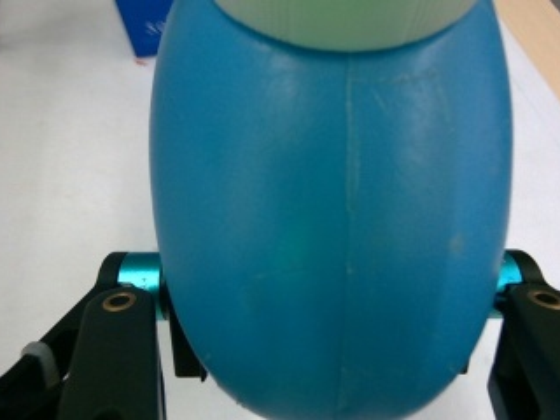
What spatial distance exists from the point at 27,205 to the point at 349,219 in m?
0.300

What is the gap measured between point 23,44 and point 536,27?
525 millimetres

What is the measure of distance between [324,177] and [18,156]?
1.083 ft

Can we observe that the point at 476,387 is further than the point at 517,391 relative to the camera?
Yes

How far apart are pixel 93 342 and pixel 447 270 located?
0.052m

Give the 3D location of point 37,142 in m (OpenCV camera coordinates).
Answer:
(-0.199, -0.056, 0.305)

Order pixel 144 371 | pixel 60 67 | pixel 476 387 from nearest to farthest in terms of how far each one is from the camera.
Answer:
1. pixel 144 371
2. pixel 476 387
3. pixel 60 67

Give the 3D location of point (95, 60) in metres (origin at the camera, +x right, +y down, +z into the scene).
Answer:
(-0.173, -0.140, 0.348)

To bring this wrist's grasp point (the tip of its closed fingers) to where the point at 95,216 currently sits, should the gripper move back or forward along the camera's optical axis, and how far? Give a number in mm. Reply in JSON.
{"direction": "forward", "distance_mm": 162}

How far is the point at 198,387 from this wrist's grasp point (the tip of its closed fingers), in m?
0.159

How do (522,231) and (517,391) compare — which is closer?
(517,391)

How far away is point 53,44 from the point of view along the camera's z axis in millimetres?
358

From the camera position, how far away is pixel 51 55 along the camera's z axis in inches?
13.82

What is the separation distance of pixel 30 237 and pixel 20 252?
0.013 metres

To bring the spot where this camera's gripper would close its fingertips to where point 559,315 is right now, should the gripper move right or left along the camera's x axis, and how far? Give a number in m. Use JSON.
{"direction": "right", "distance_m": 0.040}

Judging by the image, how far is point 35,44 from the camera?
0.357 metres

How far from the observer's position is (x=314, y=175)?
0.052 meters

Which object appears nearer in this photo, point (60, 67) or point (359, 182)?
point (359, 182)

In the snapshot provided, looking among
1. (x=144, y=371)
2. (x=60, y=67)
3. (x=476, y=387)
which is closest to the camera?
(x=144, y=371)

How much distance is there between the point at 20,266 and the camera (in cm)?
25.6

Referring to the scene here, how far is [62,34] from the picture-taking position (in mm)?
365

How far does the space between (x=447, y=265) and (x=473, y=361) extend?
21.9 centimetres

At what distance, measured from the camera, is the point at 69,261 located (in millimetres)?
258

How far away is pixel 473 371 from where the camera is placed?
23.3 cm

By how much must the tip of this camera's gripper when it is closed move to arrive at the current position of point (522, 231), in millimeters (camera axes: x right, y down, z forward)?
(169, 9, 164)

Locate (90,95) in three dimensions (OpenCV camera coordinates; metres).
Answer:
(-0.168, -0.101, 0.329)

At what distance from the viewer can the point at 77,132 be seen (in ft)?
1.017
